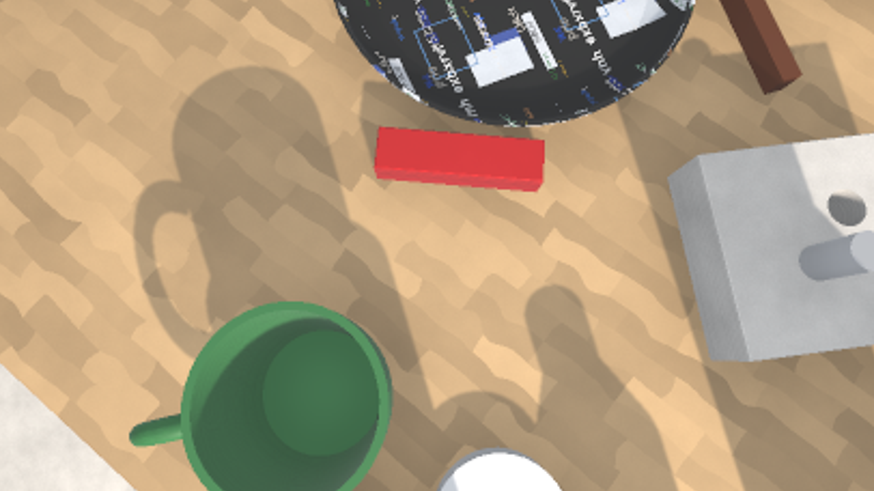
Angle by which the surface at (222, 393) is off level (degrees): 87
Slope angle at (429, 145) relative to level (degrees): 0
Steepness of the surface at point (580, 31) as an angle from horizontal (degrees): 0
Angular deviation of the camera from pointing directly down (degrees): 10
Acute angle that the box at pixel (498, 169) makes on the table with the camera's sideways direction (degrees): 5
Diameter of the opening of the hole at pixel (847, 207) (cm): 2.0
